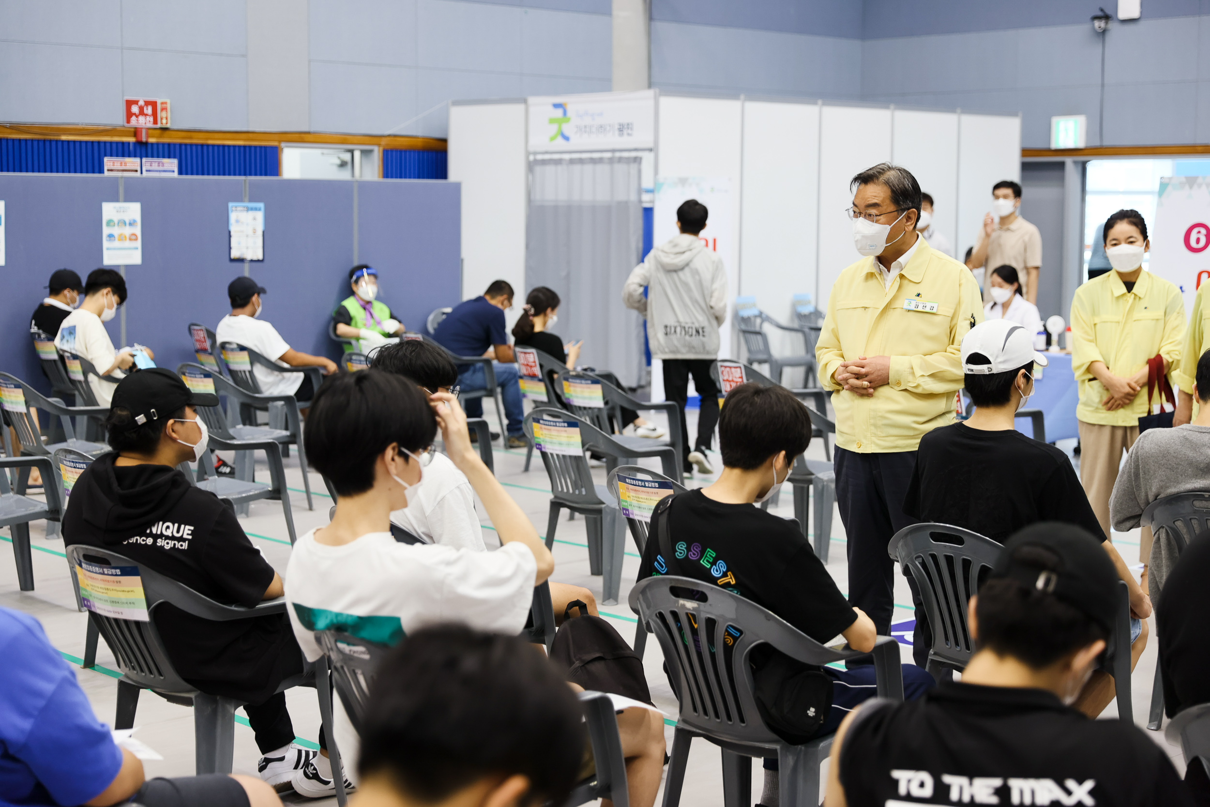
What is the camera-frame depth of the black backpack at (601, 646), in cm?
269.5
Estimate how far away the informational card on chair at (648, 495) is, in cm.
408.6
